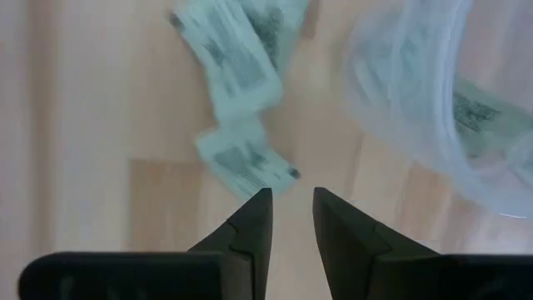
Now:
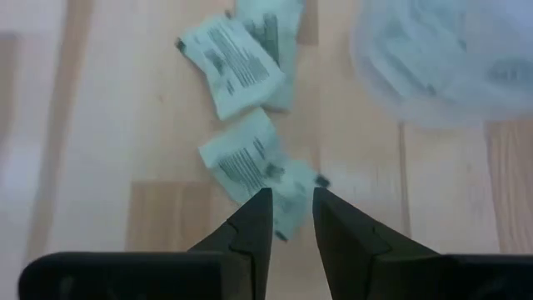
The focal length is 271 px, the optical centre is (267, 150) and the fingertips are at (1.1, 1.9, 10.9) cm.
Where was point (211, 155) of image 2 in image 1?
[206, 148]
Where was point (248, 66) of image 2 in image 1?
[247, 67]
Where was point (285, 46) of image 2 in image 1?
[284, 42]
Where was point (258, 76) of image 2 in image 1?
[256, 80]
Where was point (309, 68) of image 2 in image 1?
[302, 63]
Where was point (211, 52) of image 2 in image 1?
[212, 42]
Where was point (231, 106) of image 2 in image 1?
[227, 107]
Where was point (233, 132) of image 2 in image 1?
[228, 132]
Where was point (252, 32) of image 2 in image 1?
[254, 22]
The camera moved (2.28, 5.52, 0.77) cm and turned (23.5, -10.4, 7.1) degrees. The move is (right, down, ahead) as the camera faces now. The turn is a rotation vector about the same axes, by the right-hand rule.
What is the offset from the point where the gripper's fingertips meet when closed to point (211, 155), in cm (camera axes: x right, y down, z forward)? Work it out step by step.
Same point in image 1: (206, 148)
Lens distortion: small
With the camera's turn undone = (206, 148) rotated by (-23.5, 10.4, -7.1) degrees = (261, 269)
Parallax in y = 269 − 155 = 114 px
Pixels from centre = 269 − 150 = 119 px
Depth = (focal length × move down − pixels from centre × move ahead) / parallax = (271 × 5.52 − 119 × 0.77) / 114 = (1495.92 − 91.63) / 114 = 1404.29 / 114 = 12.3 cm
Right of the camera = (x − centre x) × depth / focal length = (211 − 267) × 12.3 / 271 = -2.5 cm
Down from the camera = (y − centre y) × depth / focal length = (155 − 150) × 12.3 / 271 = 0.2 cm
Offset = (right, down, depth) − fingertips = (-2.5, 0.2, 12.3) − (1.1, 1.9, 10.9) = (-3.6, -1.7, 1.4) cm
Between the fingers? no
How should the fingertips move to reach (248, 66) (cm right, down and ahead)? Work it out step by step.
Same point in image 1: (247, 67)
Lens distortion: small
With the camera's turn undone = (247, 67) rotated by (-23.5, 10.4, -7.1) degrees = (294, 181)
Parallax in y = 181 − 66 = 115 px
Pixels from centre = 181 − 150 = 31 px
Depth = (focal length × move down − pixels from centre × move ahead) / parallax = (271 × 5.52 − 31 × 0.77) / 115 = (1495.92 − 23.87) / 115 = 1472.05 / 115 = 12.8 cm
Right of the camera = (x − centre x) × depth / focal length = (248 − 267) × 12.8 / 271 = -0.9 cm
Down from the camera = (y − centre y) × depth / focal length = (66 − 150) × 12.8 / 271 = -4.0 cm
Offset = (right, down, depth) − fingertips = (-0.9, -4.0, 12.8) − (1.1, 1.9, 10.9) = (-2.0, -5.9, 1.9) cm
Between the fingers? no
